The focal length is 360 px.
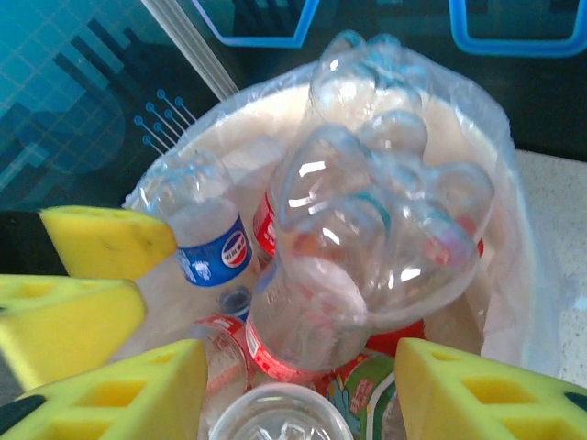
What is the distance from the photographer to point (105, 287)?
0.109 m

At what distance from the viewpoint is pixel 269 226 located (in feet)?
0.852

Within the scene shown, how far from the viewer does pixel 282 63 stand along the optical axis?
64.6 cm

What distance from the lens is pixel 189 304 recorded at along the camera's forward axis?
0.842ft

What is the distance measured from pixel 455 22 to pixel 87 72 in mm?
605

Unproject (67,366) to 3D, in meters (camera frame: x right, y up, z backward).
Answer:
(-0.063, -0.040, -0.099)

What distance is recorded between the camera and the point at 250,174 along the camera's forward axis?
283 millimetres

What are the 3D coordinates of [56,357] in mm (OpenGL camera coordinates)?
(-65, -36, -97)

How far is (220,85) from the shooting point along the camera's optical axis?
0.818m

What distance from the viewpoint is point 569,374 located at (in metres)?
0.342

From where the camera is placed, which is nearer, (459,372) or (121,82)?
(459,372)

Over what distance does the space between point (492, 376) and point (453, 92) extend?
0.156 meters

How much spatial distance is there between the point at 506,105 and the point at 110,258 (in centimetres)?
47.1

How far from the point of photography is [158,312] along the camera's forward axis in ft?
0.794

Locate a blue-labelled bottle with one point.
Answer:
[206, 243]

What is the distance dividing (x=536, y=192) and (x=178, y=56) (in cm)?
69.7

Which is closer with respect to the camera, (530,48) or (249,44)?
(530,48)
